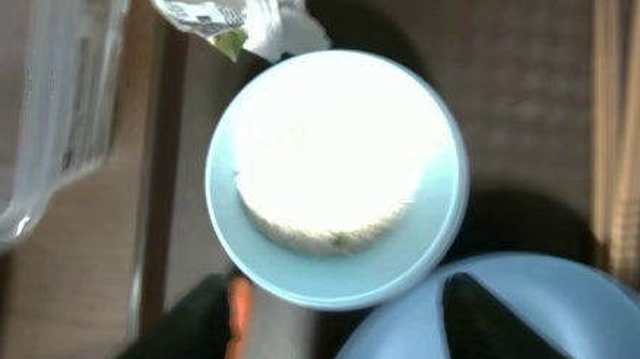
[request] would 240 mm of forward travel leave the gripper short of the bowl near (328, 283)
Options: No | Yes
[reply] No
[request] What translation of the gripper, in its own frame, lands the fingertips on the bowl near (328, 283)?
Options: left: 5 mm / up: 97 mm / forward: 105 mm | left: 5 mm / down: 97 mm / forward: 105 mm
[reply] left: 5 mm / down: 97 mm / forward: 105 mm
